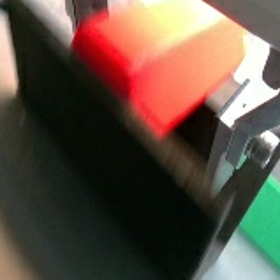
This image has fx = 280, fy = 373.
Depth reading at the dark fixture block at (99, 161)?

about 11.1cm

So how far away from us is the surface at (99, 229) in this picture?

about 10.5cm

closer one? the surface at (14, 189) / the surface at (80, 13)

the surface at (14, 189)

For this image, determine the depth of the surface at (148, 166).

about 8.9cm

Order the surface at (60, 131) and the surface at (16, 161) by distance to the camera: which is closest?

the surface at (16, 161)

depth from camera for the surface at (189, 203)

about 8.1cm

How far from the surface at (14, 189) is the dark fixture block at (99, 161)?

about 3.4cm

